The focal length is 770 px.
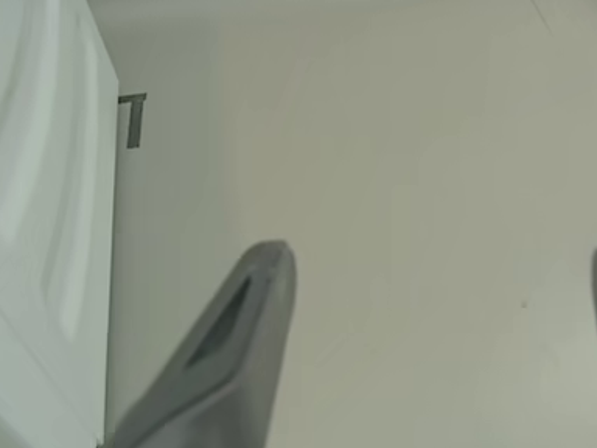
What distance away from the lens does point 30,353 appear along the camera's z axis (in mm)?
411

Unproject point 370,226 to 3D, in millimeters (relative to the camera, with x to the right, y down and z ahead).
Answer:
(57, 2, 605)

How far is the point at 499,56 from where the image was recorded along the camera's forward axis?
0.731 metres

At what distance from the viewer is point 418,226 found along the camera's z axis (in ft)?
1.963

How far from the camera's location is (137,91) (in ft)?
2.492

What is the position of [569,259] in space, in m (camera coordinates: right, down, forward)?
(0.202, 0.027, 0.556)

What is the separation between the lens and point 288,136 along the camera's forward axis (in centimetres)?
69.1

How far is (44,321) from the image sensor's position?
43.9 centimetres

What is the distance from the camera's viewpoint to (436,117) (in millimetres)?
681

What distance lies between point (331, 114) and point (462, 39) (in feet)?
0.550

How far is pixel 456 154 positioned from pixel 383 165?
64mm

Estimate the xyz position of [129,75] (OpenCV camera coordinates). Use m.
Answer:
(-0.164, -0.147, 0.779)

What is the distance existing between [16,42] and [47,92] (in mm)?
49

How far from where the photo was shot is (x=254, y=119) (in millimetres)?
712

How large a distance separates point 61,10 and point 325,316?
29.5 cm

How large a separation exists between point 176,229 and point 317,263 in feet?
0.399

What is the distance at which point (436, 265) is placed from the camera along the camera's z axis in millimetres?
570
